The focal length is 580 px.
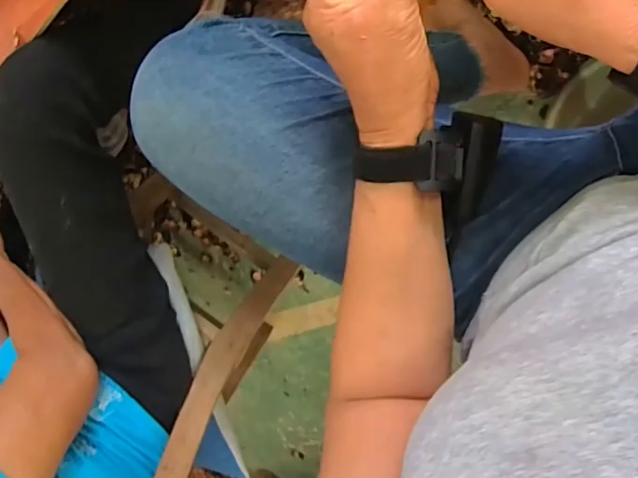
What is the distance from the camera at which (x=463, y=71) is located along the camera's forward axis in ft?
1.937

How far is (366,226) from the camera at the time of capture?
1.158 ft

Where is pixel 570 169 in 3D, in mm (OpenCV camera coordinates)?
(181, -49, 385)

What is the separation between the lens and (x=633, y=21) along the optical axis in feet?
0.724

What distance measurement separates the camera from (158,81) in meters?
0.405

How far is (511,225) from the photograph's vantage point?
400mm

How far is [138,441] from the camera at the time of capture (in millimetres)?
653

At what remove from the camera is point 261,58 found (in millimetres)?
407

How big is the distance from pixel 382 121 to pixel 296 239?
13.7 cm

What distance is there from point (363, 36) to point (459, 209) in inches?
5.74

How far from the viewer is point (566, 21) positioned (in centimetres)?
23.2

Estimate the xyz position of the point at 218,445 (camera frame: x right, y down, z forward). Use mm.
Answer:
(-165, 298, 799)

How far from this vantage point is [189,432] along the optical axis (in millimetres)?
689

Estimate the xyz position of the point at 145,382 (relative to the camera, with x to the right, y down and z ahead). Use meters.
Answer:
(-0.226, 0.180, 0.680)
